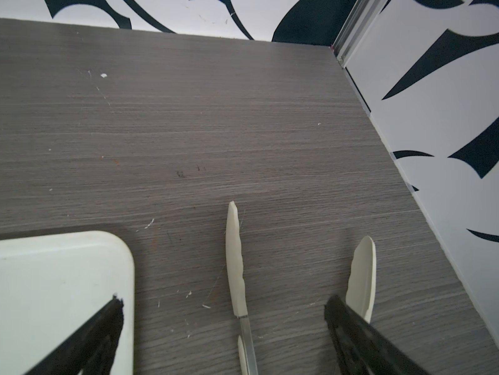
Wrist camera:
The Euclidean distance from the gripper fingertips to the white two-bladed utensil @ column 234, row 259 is 80 mm.
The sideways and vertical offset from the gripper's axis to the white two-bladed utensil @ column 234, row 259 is 8 mm to the right and 39 mm down.
